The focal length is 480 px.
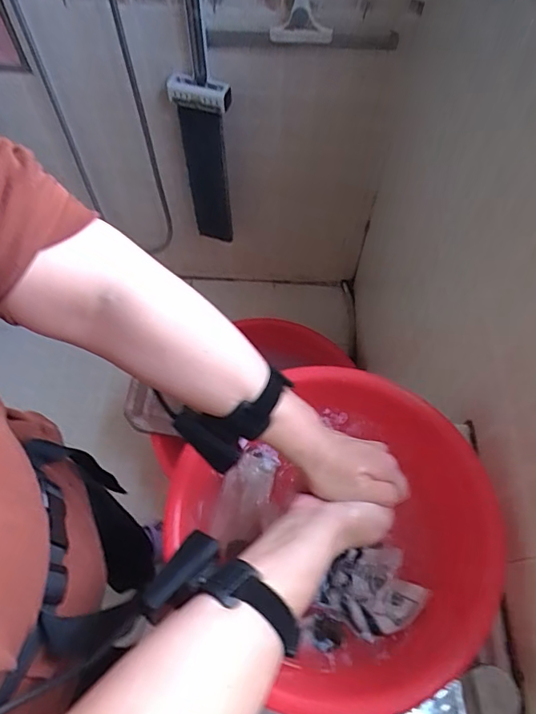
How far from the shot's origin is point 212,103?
3.685 feet

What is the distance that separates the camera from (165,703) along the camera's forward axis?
26.4 cm

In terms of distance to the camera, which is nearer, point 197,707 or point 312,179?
point 197,707

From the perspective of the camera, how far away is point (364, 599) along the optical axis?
50.8 centimetres

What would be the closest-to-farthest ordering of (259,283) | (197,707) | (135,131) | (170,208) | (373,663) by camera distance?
(197,707), (373,663), (135,131), (170,208), (259,283)

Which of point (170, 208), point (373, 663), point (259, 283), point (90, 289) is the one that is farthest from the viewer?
point (259, 283)

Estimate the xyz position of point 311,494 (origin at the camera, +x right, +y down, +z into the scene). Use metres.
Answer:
(0.040, 0.126, 0.433)

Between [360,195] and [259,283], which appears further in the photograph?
[259,283]

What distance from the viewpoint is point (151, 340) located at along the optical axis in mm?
346

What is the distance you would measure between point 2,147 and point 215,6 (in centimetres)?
106.8

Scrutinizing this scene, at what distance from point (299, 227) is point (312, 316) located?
371mm

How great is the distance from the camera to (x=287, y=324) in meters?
1.389

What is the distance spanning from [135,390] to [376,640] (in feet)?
2.854

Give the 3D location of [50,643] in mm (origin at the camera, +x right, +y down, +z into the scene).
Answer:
(-160, 211, 347)

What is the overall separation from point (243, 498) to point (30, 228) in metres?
0.382

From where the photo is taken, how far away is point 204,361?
367mm

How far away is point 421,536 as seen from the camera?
543 millimetres

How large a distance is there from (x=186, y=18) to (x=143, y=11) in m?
0.091

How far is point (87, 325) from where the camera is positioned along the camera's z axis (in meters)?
0.332

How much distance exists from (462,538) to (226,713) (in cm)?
34.2

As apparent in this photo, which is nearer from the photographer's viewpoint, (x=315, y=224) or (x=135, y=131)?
(x=135, y=131)

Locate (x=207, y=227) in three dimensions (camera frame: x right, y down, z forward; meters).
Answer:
(-0.178, -0.385, 1.422)

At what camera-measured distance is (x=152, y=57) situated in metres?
1.106
